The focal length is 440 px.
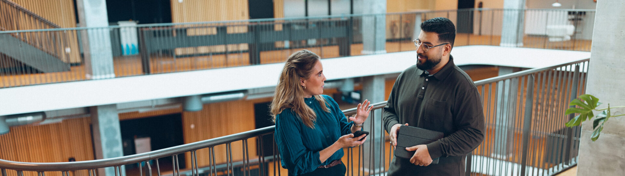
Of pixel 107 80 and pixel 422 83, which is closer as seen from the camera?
pixel 422 83

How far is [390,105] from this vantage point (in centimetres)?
256

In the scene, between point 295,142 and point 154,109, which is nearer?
point 295,142

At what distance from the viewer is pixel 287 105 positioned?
6.80 feet

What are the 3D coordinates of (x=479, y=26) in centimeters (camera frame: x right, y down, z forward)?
(712, -262, 1881)

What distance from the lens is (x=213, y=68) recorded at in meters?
10.2

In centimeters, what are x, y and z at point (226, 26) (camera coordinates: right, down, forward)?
(-212, -150, 1081)

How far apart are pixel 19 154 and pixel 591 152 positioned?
44.3 feet

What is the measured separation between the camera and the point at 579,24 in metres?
14.8

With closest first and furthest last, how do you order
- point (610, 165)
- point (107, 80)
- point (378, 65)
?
point (610, 165), point (107, 80), point (378, 65)

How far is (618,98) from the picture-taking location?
3385mm

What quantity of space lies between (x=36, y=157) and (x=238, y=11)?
7390 mm

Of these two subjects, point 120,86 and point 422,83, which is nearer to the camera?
point 422,83

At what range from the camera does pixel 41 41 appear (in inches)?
404

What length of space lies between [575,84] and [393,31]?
41.8 ft

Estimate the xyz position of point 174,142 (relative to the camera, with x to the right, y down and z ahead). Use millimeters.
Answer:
(-4576, 1814, 14648)

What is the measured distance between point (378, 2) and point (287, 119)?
11.0 metres

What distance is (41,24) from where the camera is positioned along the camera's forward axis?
11.9m

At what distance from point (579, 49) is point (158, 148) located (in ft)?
42.0

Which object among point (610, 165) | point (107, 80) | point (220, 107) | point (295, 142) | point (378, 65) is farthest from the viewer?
point (220, 107)

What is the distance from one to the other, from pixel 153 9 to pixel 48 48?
4137 mm

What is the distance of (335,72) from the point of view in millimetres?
11594

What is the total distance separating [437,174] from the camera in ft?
7.59
